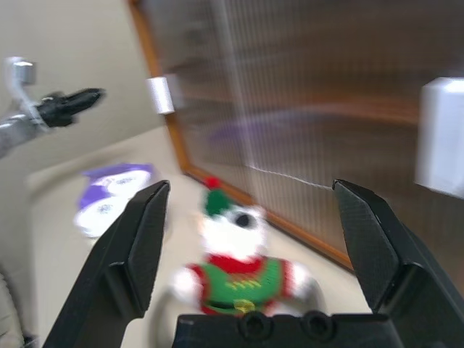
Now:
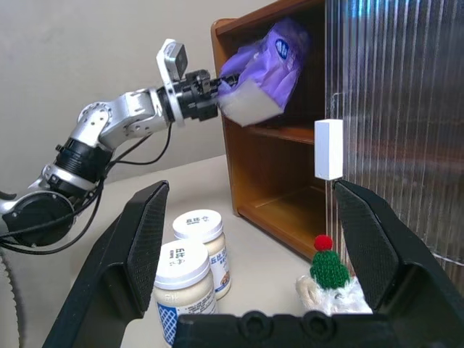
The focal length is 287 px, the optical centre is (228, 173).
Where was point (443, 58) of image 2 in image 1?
[267, 12]
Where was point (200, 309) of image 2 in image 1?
hidden
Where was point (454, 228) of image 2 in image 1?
[302, 153]
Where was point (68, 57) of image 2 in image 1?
out of view
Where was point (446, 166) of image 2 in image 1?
[288, 104]
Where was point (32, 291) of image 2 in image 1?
[14, 269]
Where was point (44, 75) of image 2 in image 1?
out of view
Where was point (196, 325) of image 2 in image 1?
on the gripper
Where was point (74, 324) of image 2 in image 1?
on the gripper
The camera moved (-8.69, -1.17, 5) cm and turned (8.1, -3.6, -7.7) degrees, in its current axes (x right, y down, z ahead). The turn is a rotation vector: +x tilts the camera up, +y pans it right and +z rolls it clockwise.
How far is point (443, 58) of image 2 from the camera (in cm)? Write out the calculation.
Same point in image 1: (267, 12)
Lens distortion: small
Corrected for the turn = (267, 12) rotated by (-8.1, 3.6, 7.7) degrees = (300, 67)
Disparity in x = 300 - 443 = -143 px
Pixels from centre = 300 - 228 = 72 px
Depth = (focal length × move right - pixels from centre × move ahead) / disparity = (287 × (-8.69) - 72 × 5) / (-143) = (-2494.03 - 360) / (-143) = -2854.03 / (-143) = 20.0 cm
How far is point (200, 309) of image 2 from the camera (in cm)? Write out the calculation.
Same point in image 1: hidden, so can't triangulate
Depth ≈ 26.0 cm
